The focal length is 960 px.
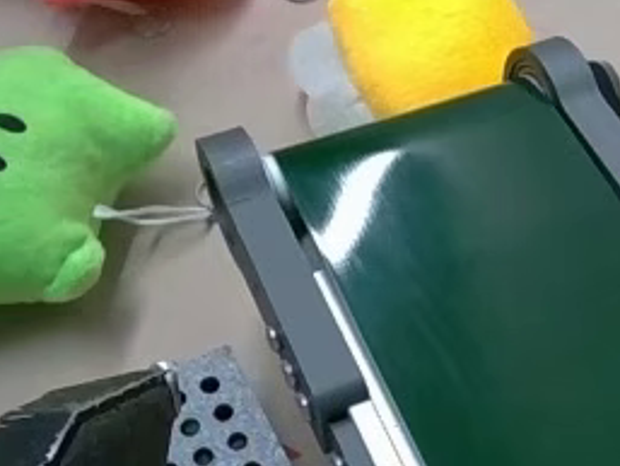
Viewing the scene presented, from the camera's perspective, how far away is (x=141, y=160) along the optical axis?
12.25 inches

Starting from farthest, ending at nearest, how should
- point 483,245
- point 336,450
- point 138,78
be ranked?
1. point 138,78
2. point 483,245
3. point 336,450

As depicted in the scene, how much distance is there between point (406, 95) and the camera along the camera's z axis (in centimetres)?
31.1

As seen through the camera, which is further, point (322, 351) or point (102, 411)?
point (322, 351)

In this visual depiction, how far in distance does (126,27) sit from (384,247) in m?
0.188

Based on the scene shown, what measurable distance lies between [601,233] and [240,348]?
0.376ft

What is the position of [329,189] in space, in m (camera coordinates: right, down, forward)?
(0.005, -0.011, 0.252)

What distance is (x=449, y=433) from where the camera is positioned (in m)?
0.206

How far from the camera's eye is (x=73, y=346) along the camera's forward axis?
0.297 m

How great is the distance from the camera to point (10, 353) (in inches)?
11.68

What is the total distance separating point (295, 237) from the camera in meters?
0.238

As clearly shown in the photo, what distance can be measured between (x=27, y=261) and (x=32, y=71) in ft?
0.206

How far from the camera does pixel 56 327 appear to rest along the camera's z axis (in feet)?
0.990

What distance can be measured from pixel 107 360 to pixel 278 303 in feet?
0.293

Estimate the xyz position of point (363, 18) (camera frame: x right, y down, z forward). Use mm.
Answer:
(18, -71, 331)

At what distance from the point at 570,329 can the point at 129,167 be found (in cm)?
15.3

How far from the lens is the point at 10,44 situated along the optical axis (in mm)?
381

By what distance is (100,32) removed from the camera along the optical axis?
0.383 meters

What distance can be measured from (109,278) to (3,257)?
4.2 cm

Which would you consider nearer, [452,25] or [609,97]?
[609,97]

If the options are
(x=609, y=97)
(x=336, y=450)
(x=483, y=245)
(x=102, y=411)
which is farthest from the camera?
(x=609, y=97)

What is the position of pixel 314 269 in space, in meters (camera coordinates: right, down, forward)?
(0.001, 0.009, 0.238)
